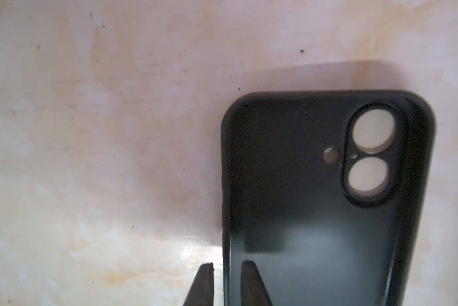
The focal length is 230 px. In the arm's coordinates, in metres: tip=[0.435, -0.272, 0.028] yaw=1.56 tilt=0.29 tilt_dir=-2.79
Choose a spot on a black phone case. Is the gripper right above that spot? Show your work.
Black phone case: pixel (327, 243)
Spot straight below the gripper: (225, 258)
Gap right in the image ≈ 0.045 m
Gap up in the image ≈ 0.009 m
Image right, in the arm's axes = (cos(yaw), sin(yaw)) = (cos(1.56), sin(1.56)) = (0.011, 1.000)
Image up, in the arm's axes = (-sin(yaw), cos(yaw)) = (-1.000, 0.011)
Move = gap right × image right + gap up × image up = 0.045 × (0.011, 1.000) + 0.009 × (-1.000, 0.011) = (-0.009, 0.045) m
Goal = tip + move = (0.435, -0.272) + (-0.009, 0.045) = (0.426, -0.227) m
Distance to move = √((-0.009)² + 0.045²) = 0.046 m
Lined up (within 0.02 m)? 0.046 ≥ 0.02, so no
